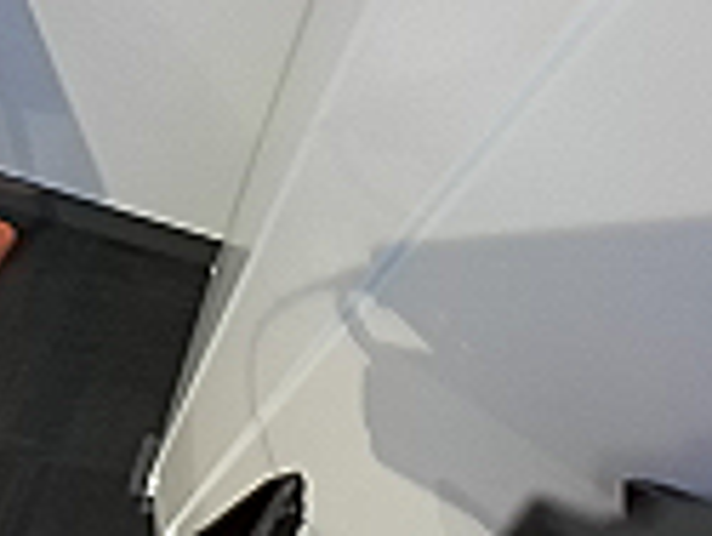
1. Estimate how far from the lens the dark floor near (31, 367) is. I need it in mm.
941mm
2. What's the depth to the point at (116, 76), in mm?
855mm
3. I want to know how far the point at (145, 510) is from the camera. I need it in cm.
89.2cm
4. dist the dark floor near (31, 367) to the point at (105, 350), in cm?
12.7cm
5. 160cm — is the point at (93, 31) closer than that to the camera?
yes
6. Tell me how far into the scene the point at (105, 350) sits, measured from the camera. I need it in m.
1.015m
